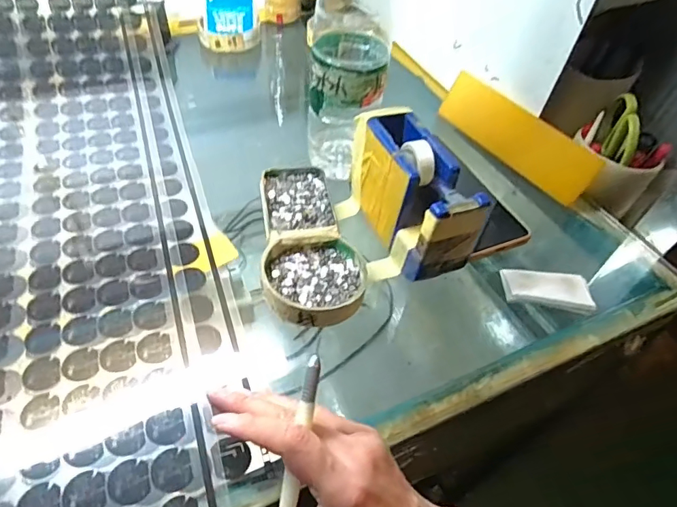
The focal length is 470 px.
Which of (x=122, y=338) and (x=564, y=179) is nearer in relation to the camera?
(x=122, y=338)

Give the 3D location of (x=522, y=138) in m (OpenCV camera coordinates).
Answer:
(0.185, -0.115, 0.507)

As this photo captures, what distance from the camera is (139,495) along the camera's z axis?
25.2cm

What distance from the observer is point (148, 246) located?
38.6 cm

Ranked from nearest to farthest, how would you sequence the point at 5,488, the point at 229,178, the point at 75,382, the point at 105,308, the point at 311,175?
the point at 5,488 → the point at 75,382 → the point at 105,308 → the point at 311,175 → the point at 229,178

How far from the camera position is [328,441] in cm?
24.6

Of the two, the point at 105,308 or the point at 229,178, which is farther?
the point at 229,178

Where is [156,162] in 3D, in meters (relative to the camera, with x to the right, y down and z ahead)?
(-0.184, -0.090, 0.467)

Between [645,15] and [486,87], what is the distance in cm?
15.1

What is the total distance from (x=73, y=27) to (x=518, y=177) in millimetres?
536

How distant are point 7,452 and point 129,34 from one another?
49.5cm

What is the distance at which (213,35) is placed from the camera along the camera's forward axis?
2.067 feet

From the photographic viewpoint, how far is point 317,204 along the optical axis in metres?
0.43

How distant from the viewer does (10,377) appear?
0.29 meters

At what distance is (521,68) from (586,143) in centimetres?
10.1

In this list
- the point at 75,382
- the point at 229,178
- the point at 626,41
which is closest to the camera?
the point at 75,382

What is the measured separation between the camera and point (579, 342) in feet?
1.24

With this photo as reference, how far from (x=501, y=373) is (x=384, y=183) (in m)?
0.17

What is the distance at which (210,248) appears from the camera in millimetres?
392

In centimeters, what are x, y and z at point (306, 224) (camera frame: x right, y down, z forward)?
(-3.0, -2.4, 41.6)

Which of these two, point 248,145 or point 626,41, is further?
point 248,145

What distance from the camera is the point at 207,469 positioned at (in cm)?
26.8

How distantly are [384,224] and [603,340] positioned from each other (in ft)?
0.64
